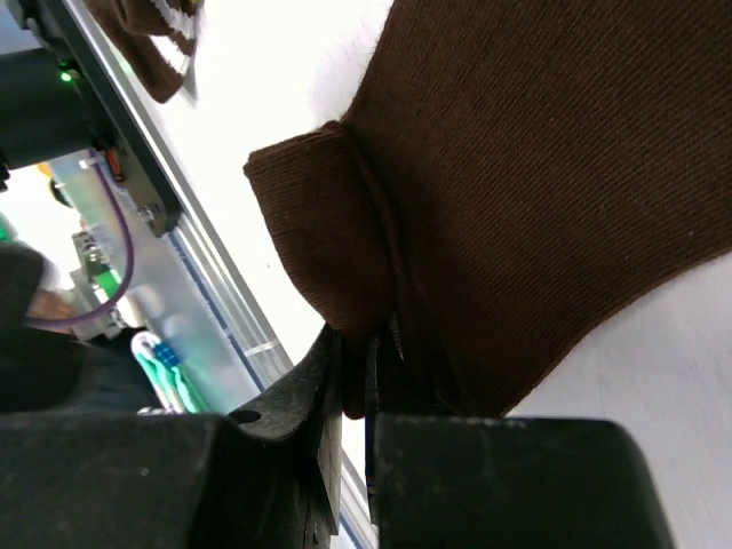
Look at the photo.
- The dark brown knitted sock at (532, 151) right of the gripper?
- Yes
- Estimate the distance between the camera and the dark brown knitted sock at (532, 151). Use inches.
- Around 3.4 inches
